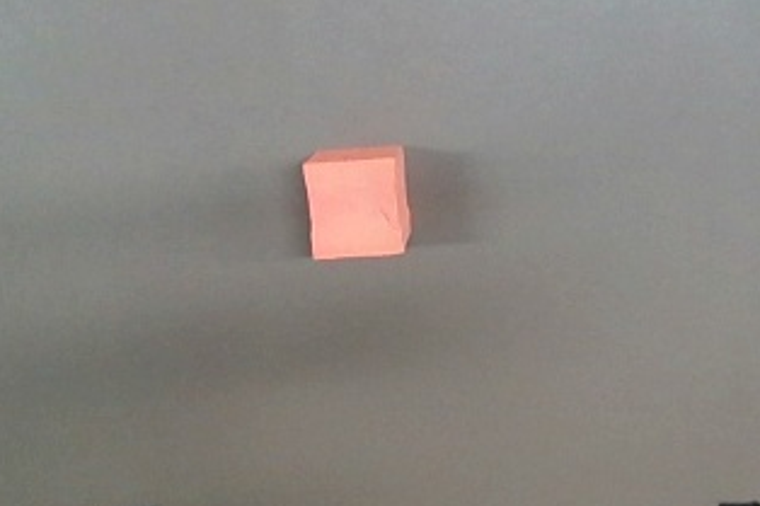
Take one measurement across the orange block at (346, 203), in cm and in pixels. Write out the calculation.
Actual span: about 6.0 cm
Edge pixels: (311, 207), (405, 199)
Apparent span = sqrt((405 - 311)^2 + (207 - 199)^2) = 94 px
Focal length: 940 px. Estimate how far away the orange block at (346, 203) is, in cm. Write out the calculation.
Depth = focal length * actual span / apparent span = 940 * 6.0 / 94 = 60.0 cm
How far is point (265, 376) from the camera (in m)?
0.675
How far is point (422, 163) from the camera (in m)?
0.652
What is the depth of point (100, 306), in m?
0.667
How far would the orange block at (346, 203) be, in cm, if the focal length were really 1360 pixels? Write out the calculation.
Depth = focal length * actual span / apparent span = 1360 * 6.0 / 94 = 86.8 cm
